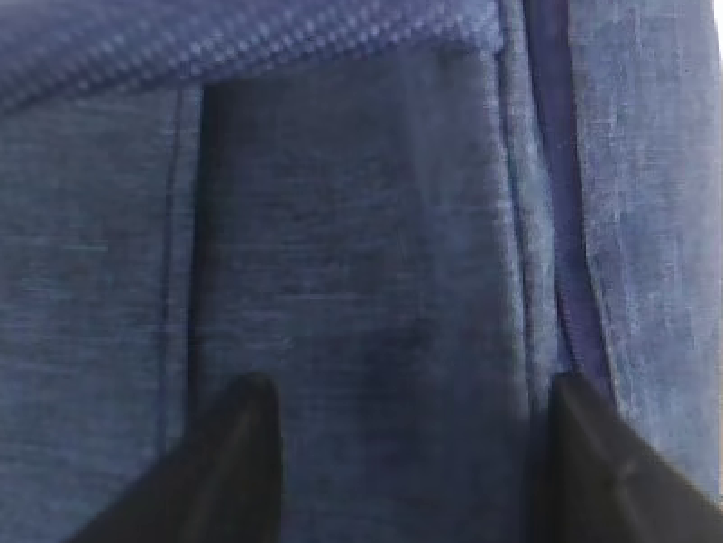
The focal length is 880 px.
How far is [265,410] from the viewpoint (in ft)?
0.356

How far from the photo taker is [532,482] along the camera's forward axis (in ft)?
0.374

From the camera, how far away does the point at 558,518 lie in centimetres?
11.1

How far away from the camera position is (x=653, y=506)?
0.085 metres

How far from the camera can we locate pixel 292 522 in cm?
12.7

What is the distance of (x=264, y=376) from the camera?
0.118 m

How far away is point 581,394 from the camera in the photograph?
10.9 centimetres
